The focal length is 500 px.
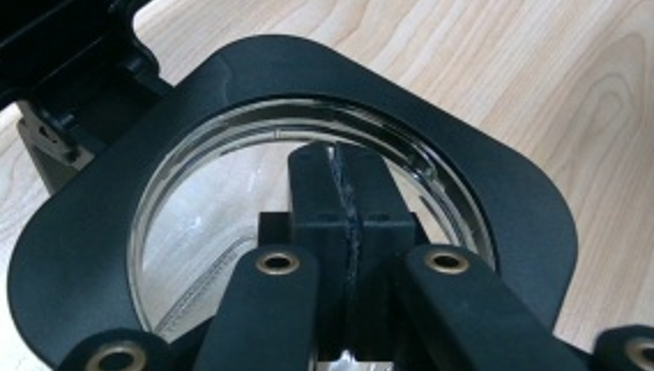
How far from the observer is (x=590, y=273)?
0.600ft

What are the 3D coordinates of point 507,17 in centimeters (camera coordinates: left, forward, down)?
(-8.9, 25.3, -8.3)

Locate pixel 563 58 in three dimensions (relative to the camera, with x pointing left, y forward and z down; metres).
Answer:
(-0.111, 0.243, -0.060)

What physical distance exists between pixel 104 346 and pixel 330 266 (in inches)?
1.43

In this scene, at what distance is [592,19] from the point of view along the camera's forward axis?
264 millimetres

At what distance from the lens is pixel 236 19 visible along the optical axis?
22.2 centimetres

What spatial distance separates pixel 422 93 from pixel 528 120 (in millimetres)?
47

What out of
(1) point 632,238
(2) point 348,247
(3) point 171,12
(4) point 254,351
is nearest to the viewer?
(4) point 254,351

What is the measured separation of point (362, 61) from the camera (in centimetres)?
22.0

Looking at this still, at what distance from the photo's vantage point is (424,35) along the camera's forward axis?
236mm

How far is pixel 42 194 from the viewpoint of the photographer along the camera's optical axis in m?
0.162

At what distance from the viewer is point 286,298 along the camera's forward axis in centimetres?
6.5

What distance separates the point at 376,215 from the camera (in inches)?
3.22

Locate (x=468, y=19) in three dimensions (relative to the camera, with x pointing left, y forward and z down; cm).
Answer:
(-6.8, 24.7, -8.0)

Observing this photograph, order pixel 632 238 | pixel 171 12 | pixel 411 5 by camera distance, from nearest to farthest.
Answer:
pixel 632 238 → pixel 171 12 → pixel 411 5

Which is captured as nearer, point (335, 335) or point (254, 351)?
point (254, 351)

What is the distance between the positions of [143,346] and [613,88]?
245 mm

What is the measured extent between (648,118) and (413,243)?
0.202 m

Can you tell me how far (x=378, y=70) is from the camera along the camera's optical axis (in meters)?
0.219

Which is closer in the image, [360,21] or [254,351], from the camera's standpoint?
[254,351]

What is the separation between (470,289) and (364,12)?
0.195 meters

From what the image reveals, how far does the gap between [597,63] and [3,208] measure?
0.852ft
